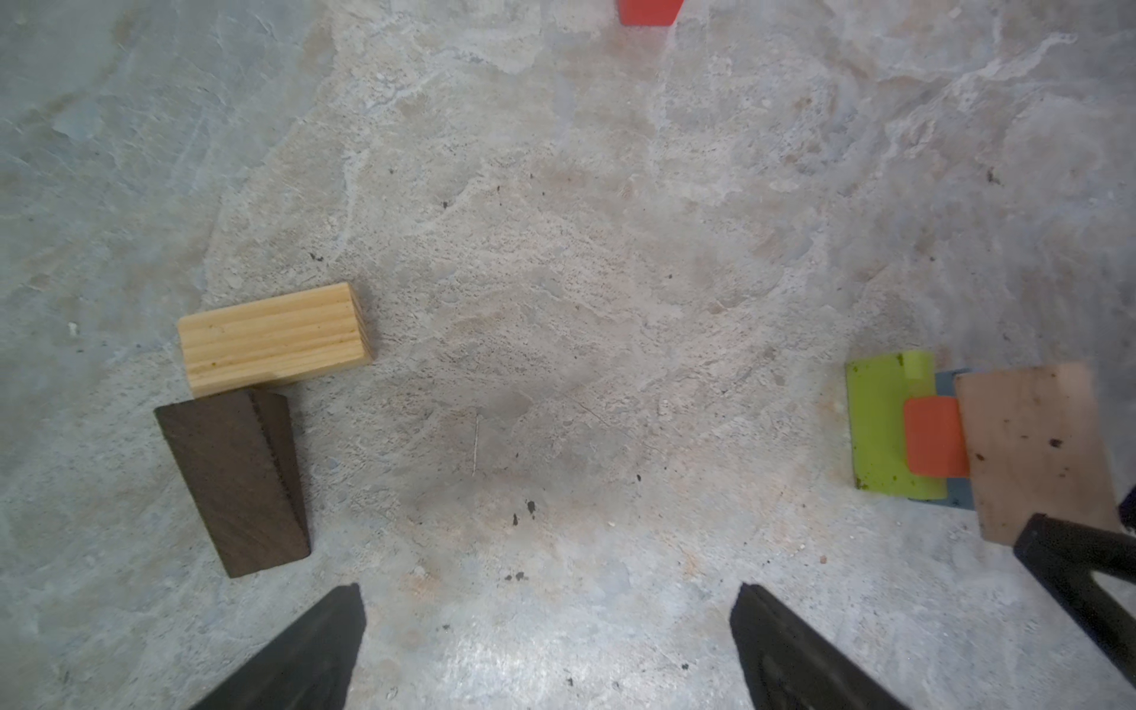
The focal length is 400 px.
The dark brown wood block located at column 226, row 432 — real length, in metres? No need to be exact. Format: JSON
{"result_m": 0.06}
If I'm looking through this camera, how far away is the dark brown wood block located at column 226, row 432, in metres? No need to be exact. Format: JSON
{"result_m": 0.14}
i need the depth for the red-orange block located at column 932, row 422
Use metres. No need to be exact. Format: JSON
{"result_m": 0.16}
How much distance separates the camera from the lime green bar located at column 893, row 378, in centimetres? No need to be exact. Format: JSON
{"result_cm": 18}
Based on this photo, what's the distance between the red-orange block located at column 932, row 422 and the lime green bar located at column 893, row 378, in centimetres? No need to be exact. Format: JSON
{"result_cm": 3}
